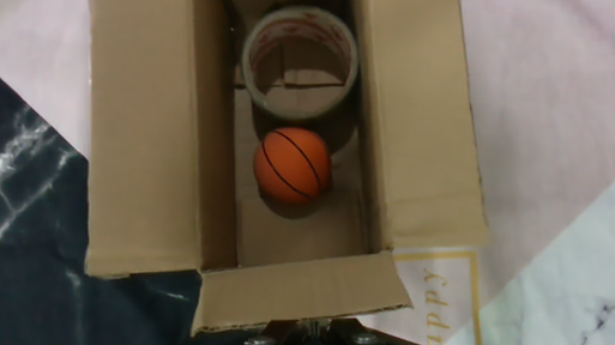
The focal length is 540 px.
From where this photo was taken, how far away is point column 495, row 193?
44.7 centimeters
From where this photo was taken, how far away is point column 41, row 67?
47.0 centimeters
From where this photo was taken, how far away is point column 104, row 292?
44.0 centimeters
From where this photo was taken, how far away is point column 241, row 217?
44.1 centimeters
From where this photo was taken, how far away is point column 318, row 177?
40.2 centimeters
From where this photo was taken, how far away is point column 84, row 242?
44.6 centimeters
